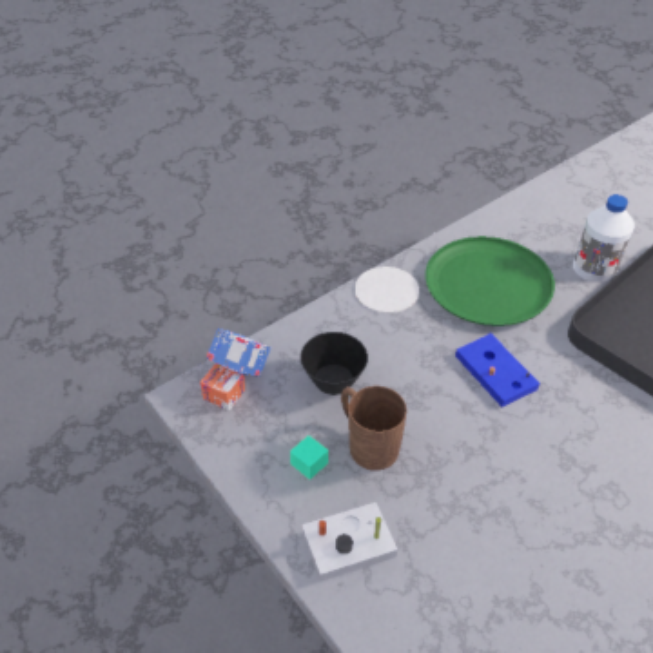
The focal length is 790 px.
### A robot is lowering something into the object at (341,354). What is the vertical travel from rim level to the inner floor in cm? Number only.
5.2

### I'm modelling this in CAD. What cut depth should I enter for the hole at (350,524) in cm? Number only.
0.5

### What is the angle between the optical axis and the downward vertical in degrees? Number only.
42

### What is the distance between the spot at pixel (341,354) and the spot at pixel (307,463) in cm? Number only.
20.7

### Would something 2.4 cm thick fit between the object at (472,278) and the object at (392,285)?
No

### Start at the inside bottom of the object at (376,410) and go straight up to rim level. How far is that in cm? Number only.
9.2

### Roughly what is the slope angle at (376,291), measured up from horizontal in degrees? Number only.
0

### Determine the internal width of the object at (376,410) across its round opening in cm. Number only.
7.2

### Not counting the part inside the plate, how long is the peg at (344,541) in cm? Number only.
1.2

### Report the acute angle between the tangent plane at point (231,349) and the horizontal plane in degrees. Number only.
38

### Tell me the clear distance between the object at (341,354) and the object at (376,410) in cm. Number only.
2.1

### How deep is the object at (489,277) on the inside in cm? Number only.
1.5

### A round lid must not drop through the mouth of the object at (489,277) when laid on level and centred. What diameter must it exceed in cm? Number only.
19.8

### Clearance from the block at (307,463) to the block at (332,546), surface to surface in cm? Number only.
7.0

